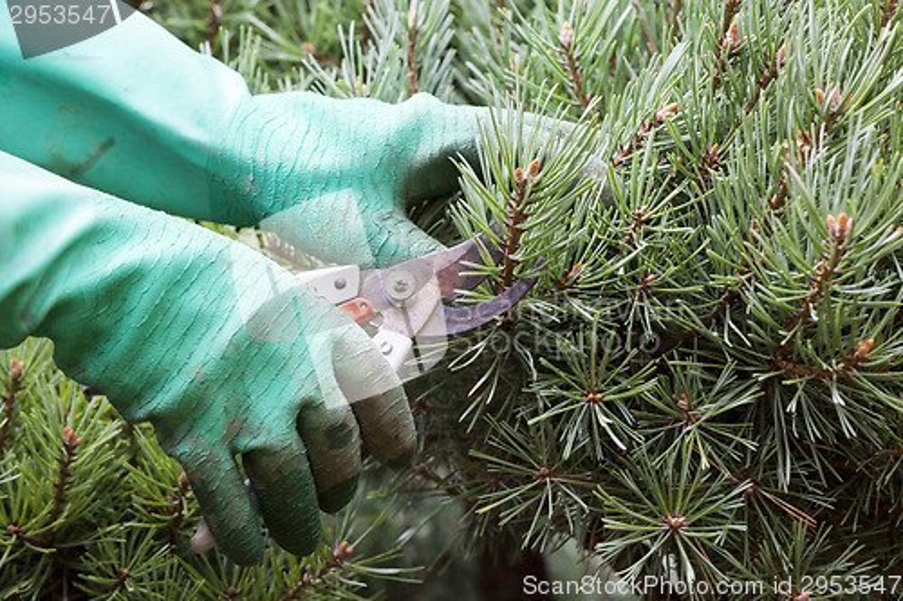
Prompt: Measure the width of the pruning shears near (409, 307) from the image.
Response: Probably around 49 millimeters.

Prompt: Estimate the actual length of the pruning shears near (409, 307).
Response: Somewhere around 203 millimeters.

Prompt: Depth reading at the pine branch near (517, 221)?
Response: Approximately 658 millimeters.

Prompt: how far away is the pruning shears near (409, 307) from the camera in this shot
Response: Depth: 714 millimeters.

